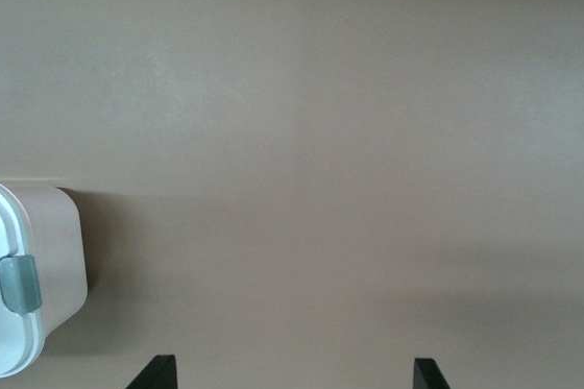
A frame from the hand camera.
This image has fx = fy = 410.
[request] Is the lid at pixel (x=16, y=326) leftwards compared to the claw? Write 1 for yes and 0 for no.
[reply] 1
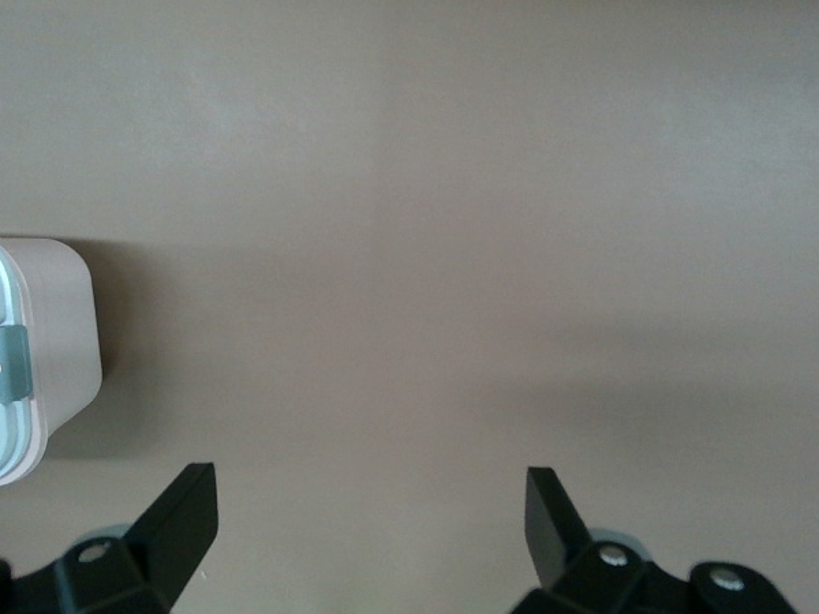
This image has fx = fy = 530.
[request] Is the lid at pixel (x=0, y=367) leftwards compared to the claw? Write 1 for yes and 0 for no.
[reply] 1
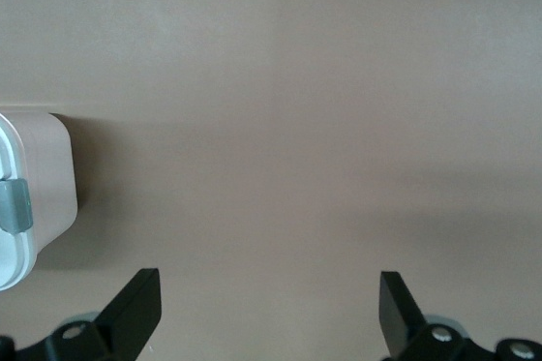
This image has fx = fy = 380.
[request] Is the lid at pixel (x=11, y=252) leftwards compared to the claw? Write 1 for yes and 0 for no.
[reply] 1
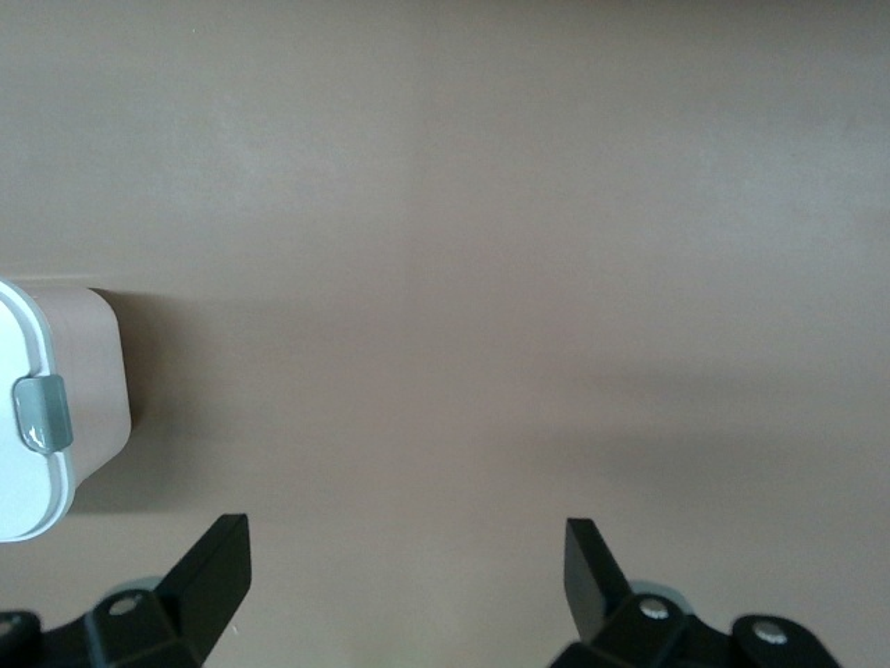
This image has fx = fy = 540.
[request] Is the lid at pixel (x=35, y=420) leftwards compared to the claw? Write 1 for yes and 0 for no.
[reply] 1
